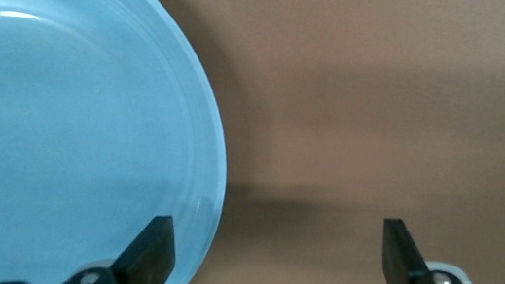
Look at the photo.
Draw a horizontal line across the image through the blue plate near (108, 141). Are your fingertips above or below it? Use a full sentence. In the image, the fingertips are below the blue plate near (108, 141).
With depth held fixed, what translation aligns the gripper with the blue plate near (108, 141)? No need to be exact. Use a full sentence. To aim the arm at the blue plate, jog it 8 centimeters left and 4 centimeters up.
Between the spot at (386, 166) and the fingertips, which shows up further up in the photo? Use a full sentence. In the photo, the spot at (386, 166) appears further up.
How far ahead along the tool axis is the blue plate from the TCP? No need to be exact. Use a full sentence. For the fingertips to be even with the blue plate, the arm must advance 1 centimeter.
